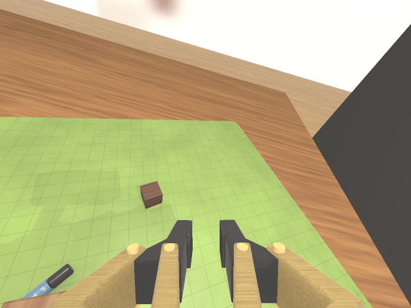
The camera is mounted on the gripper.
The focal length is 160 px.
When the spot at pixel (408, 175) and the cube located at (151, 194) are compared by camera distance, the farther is the spot at pixel (408, 175).
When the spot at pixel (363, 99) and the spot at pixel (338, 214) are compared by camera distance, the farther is the spot at pixel (363, 99).
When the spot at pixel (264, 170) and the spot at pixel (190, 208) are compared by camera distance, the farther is the spot at pixel (264, 170).
